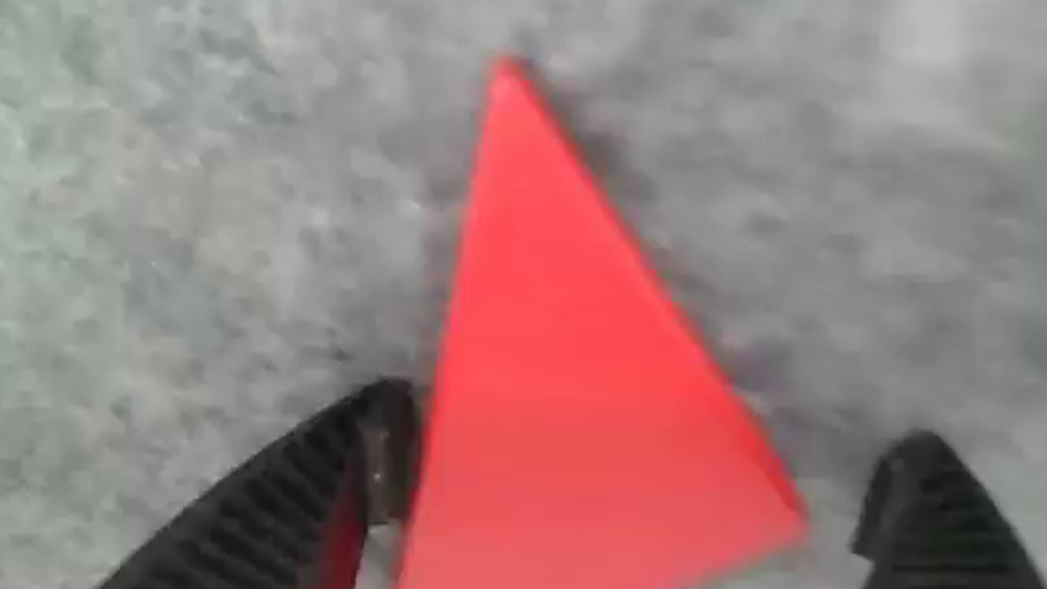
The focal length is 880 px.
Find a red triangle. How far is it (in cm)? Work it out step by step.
Pixel: (597, 477)
Opposite edges: (434, 379), (764, 439)
Span in pixels = sqrt((764 - 434)^2 + (439 - 379)^2) = 335 px
True span ≈ 4.3 cm
Distance from the camera = focal length * true span / span in pixels = 880 * 4.3 / 335 = 11.3 cm
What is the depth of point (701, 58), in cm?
9.9
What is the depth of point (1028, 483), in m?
0.12
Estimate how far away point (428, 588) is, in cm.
12.6
